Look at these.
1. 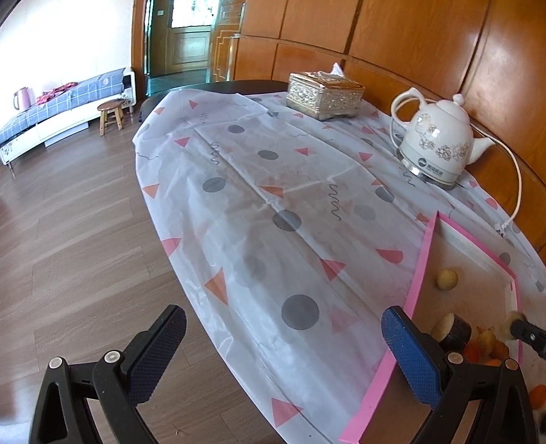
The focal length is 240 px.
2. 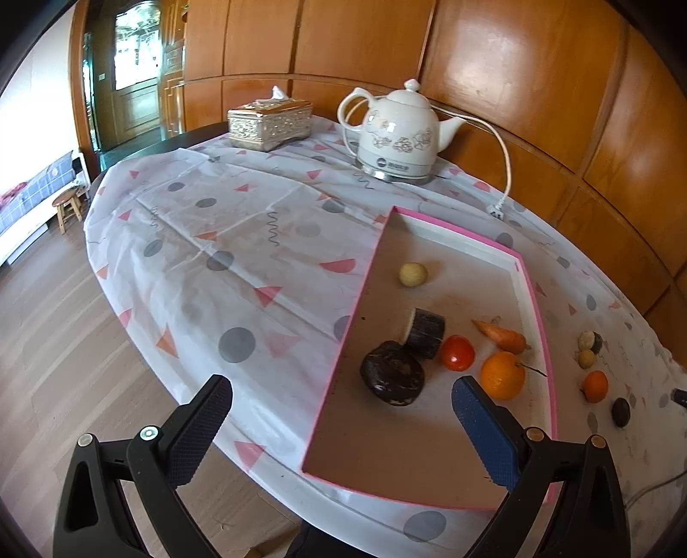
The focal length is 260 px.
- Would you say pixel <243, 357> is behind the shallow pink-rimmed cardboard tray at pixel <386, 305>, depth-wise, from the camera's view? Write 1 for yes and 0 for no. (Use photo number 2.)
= 0
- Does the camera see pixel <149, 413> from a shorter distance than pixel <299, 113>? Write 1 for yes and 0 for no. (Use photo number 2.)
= 0
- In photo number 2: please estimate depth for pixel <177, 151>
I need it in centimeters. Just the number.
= 45.9
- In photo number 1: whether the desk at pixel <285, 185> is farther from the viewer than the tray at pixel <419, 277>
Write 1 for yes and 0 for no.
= 1
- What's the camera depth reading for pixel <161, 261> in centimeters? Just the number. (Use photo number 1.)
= 78.6
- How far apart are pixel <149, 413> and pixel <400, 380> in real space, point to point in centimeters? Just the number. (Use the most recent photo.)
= 78.3
